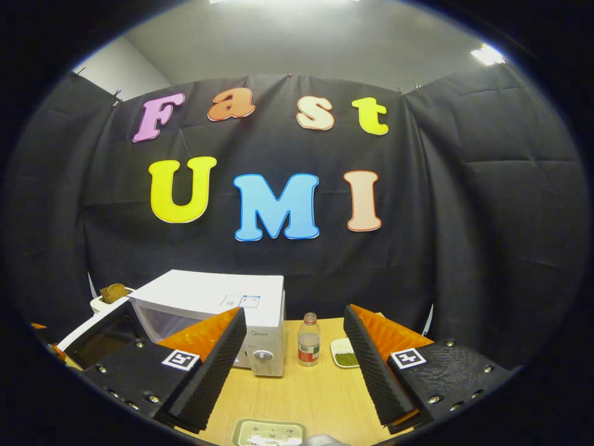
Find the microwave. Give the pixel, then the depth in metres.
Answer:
(219, 300), 0.406 metres

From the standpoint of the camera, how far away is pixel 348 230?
31.88 inches

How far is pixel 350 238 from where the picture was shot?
809 mm

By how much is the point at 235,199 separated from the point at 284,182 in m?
0.212

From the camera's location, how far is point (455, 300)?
0.566 meters

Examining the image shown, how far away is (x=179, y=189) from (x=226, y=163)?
0.241 meters

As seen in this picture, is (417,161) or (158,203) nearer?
(158,203)

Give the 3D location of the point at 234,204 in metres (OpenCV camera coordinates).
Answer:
(-0.249, -0.084, 0.763)

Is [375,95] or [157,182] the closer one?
[157,182]

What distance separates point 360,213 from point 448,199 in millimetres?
429

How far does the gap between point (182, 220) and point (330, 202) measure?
0.627 meters

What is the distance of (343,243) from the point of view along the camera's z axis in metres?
0.805

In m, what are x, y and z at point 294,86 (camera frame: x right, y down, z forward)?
(-0.009, -0.813, 0.804)

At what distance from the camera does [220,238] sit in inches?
29.69

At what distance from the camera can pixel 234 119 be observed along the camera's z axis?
2.484ft

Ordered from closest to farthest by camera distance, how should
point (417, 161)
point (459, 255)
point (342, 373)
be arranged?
point (342, 373) → point (459, 255) → point (417, 161)

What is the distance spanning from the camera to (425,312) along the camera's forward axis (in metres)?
0.824

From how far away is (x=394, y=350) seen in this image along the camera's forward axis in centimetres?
7.1

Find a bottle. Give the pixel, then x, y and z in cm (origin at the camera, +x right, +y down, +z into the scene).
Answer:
[309,341], at (3.0, 32.1, 39.7)
